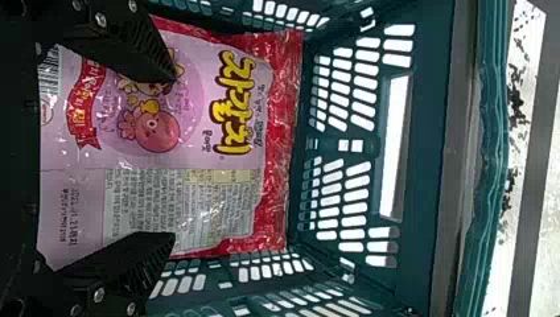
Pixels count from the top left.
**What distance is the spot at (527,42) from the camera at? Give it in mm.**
1868 mm

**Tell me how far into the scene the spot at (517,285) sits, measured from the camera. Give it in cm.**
203.4 cm

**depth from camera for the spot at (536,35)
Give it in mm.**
1911 mm

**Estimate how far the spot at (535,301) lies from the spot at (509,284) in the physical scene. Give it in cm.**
45.8 cm

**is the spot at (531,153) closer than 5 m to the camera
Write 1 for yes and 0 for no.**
1

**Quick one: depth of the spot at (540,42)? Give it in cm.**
194.5 cm

